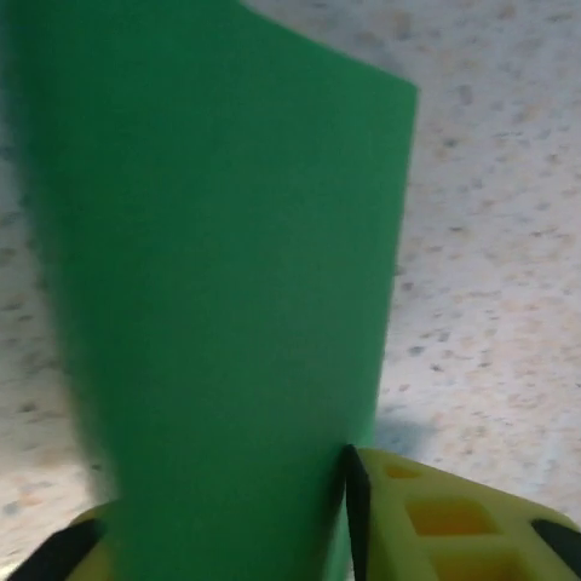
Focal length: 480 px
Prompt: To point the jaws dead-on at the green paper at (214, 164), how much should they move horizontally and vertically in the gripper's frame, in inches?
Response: You'd move 0.7 inches to the left and 2.3 inches up.

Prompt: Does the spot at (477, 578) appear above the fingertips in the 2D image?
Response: No.

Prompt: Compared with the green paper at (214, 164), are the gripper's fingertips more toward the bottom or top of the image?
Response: The gripper's fingertips are nearer the bottom of the image than the green paper at (214, 164).

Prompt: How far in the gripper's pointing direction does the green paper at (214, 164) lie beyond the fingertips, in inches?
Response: Around 0.4 inches to go.

